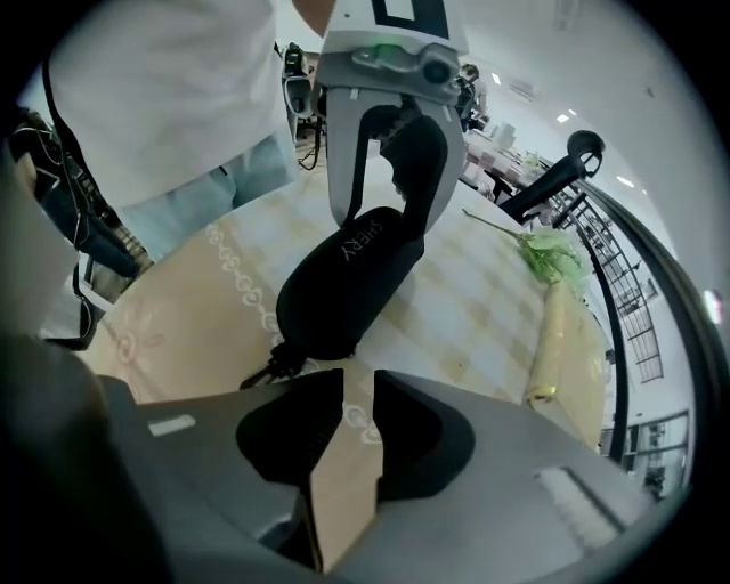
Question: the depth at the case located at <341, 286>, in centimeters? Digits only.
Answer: 10.1

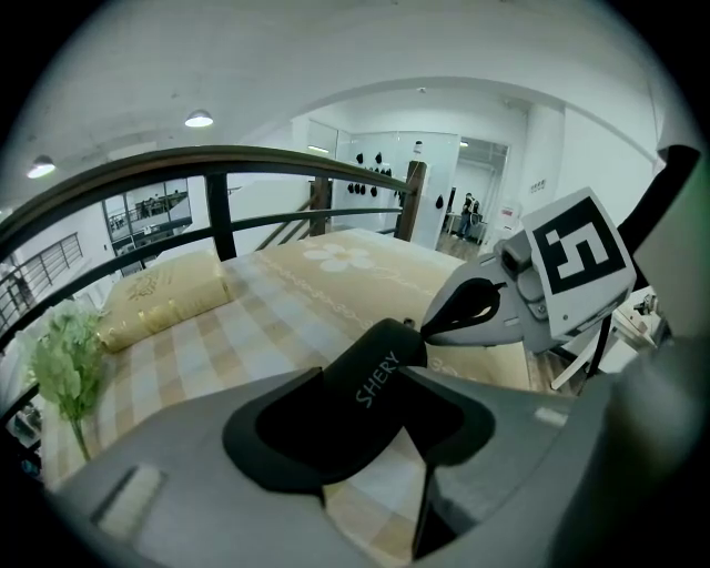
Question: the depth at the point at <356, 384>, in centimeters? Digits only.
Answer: 9.6

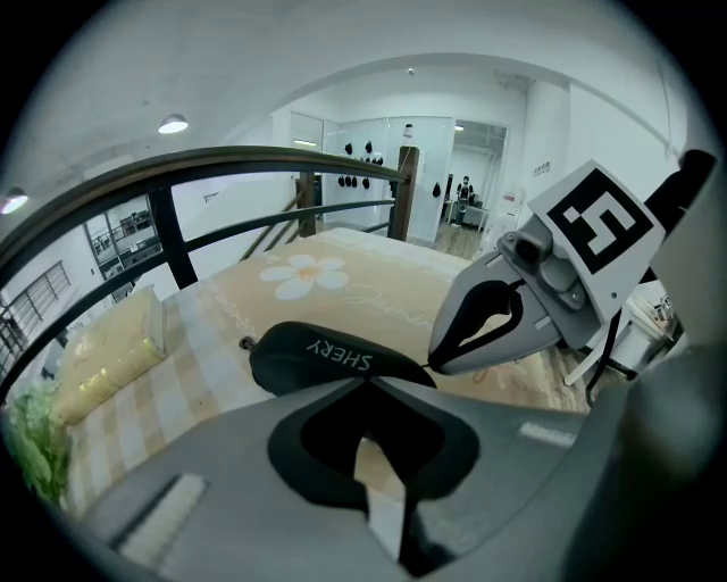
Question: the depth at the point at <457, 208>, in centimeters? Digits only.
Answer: 400.0

